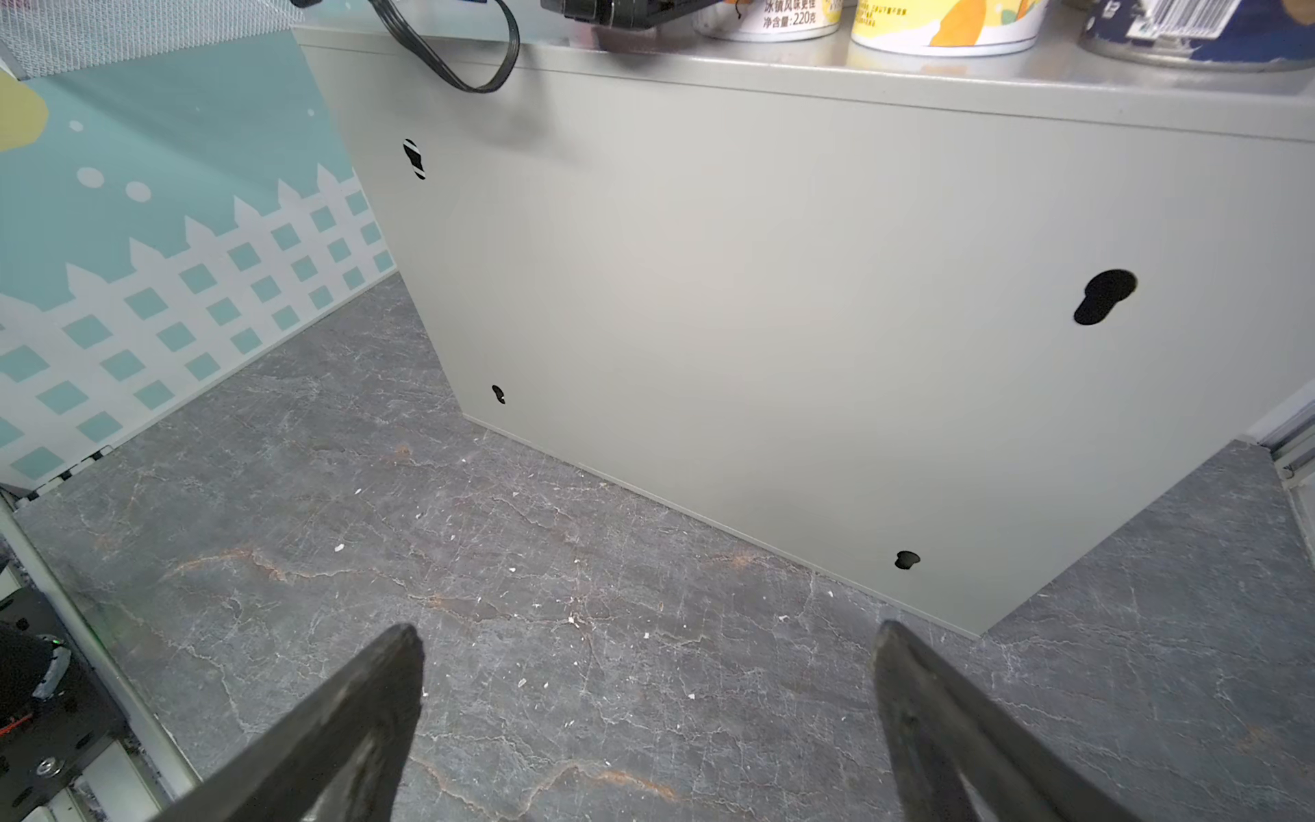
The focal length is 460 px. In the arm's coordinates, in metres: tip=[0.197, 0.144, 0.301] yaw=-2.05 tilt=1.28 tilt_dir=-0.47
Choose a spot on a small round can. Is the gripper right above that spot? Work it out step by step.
Small round can: pixel (1116, 32)
Going straight down, the gripper lands: below the image
Gap right in the image ≈ 0.178 m
Gap up in the image ≈ 0.172 m
Image right, in the arm's axes = (cos(yaw), sin(yaw)) = (cos(-2.05), sin(-2.05)) = (-0.461, -0.887)
Image up, in the arm's axes = (-sin(yaw), cos(yaw)) = (0.887, -0.461)
Move = gap right · image right + gap up · image up = 0.178 · (-0.461, -0.887) + 0.172 · (0.887, -0.461) = (0.071, -0.237) m
Target = tip + move = (0.197, 0.144) + (0.071, -0.237) = (0.268, -0.093) m
Distance to move = √(0.071² + (-0.237)²) = 0.247 m
Lined up (within 0.02 m)? 0.247 ≥ 0.02, so no
